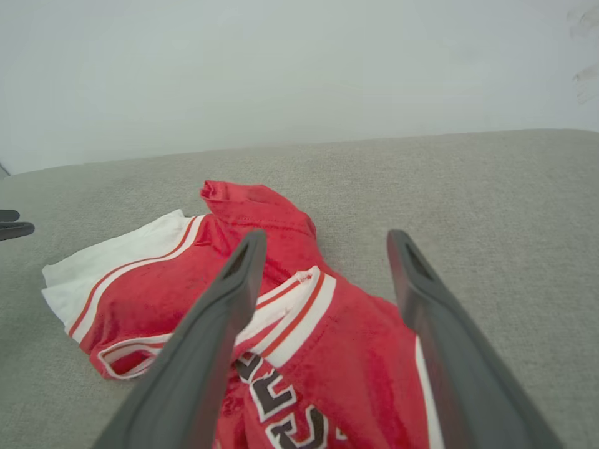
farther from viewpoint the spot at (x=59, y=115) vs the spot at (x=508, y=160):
spot at (x=59, y=115)
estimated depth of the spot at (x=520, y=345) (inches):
7
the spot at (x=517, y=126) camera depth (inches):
21
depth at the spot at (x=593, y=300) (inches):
8
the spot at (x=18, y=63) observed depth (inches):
25
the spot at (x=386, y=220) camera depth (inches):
11
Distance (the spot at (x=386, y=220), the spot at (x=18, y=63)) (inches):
33
